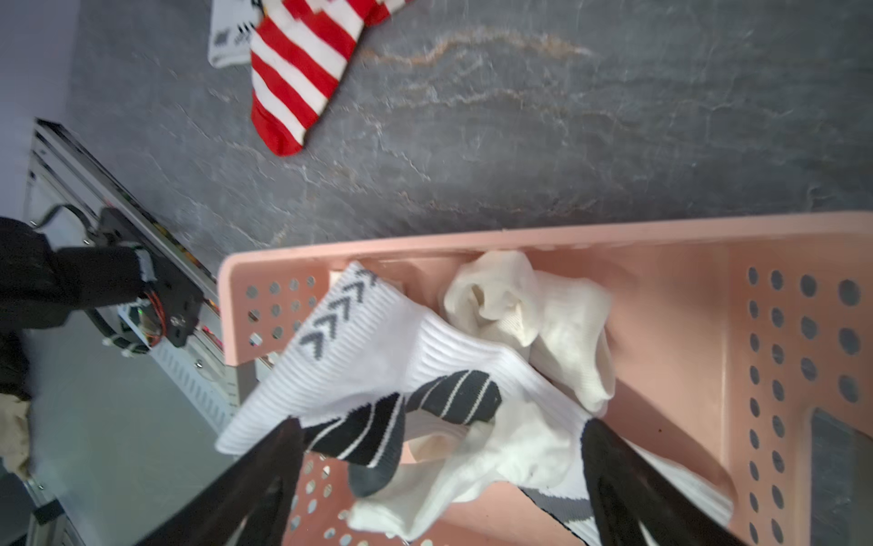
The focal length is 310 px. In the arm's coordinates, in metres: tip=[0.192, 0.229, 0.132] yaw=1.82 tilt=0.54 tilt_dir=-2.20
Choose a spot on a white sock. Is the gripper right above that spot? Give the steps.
White sock: at (538, 311)
Where the gripper would land: (484, 368)
Gap right in the image: about 0.024 m
Gap up in the image: about 0.026 m
Image right, in the arm's axes = (cos(yaw), sin(yaw)) = (cos(1.82), sin(1.82)) = (-0.247, 0.969)
Image up, in the arm's axes = (-sin(yaw), cos(yaw)) = (-0.969, -0.247)
Move = gap right * image right + gap up * image up = 0.024 * (-0.247, 0.969) + 0.026 * (-0.969, -0.247) = (-0.031, 0.017) m
New position = tip + move = (0.192, 0.229) + (-0.031, 0.017) = (0.161, 0.246) m
Distance to move = sqrt((-0.031)^2 + 0.017^2) = 0.035 m
Lined up (within 0.02 m)? 0.035 >= 0.02, so no
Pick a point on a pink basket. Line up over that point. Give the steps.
Pink basket: at (741, 325)
Where the gripper would land: (484, 368)
Gap right in the image: about 0.120 m
Gap up in the image: about 0.020 m
Image right, in the arm's axes = (cos(yaw), sin(yaw)) = (cos(1.82), sin(1.82)) = (-0.247, 0.969)
Image up, in the arm's axes = (-sin(yaw), cos(yaw)) = (-0.969, -0.247)
Move = gap right * image right + gap up * image up = 0.120 * (-0.247, 0.969) + 0.020 * (-0.969, -0.247) = (-0.049, 0.111) m
New position = tip + move = (0.192, 0.229) + (-0.049, 0.111) = (0.143, 0.340) m
Distance to move = sqrt((-0.049)^2 + 0.111^2) = 0.121 m
Lined up before the move (within 0.02 m)? 0.121 >= 0.02, so no
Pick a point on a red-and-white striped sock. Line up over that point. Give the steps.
Red-and-white striped sock: at (304, 42)
Where the gripper would land: (484, 368)
Gap right in the image: about -0.147 m
Gap up in the image: about 0.196 m
Image right, in the arm's axes = (cos(yaw), sin(yaw)) = (cos(1.82), sin(1.82)) = (-0.247, 0.969)
Image up, in the arm's axes = (-sin(yaw), cos(yaw)) = (-0.969, -0.247)
Move = gap right * image right + gap up * image up = -0.147 * (-0.247, 0.969) + 0.196 * (-0.969, -0.247) = (-0.154, -0.191) m
New position = tip + move = (0.192, 0.229) + (-0.154, -0.191) = (0.038, 0.038) m
Distance to move = sqrt((-0.154)^2 + (-0.191)^2) = 0.245 m
Lined up before the move (within 0.02 m)? 0.245 >= 0.02, so no
